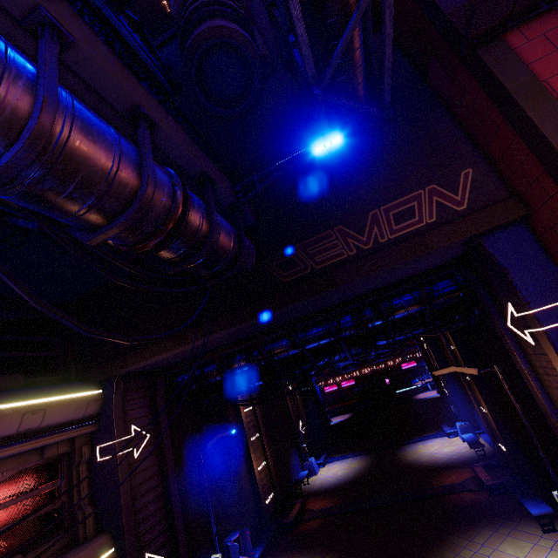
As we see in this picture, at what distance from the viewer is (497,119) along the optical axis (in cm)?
641

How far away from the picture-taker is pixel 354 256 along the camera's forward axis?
784 cm

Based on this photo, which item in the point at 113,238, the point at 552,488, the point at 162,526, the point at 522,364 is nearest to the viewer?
the point at 113,238

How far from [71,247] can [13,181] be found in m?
1.45

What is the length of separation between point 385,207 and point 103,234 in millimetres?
6938

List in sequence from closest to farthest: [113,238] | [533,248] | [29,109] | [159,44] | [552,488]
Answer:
[29,109] → [113,238] → [533,248] → [552,488] → [159,44]

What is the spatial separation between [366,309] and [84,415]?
10818 mm

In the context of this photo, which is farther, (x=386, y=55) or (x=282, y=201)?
(x=282, y=201)

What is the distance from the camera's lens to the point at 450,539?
10742 mm

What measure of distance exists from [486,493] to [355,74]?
1782 cm

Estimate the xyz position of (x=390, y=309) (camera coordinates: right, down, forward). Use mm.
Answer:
(4149, 1123, 10414)

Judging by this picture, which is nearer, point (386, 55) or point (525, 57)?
point (525, 57)

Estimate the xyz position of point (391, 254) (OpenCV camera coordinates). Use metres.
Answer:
(2.97, -0.66, 7.41)

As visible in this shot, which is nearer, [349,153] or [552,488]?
[349,153]

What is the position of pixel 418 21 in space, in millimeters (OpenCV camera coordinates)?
(3909, -7196, 7793)

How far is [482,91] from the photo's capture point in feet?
21.4

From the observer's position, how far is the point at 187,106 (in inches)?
506

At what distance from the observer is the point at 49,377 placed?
9.58 metres

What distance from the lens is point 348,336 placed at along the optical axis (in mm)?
11523

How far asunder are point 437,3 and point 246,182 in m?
6.09

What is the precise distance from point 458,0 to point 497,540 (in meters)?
16.5

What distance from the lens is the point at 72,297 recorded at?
11.0m

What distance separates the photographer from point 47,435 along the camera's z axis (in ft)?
27.5
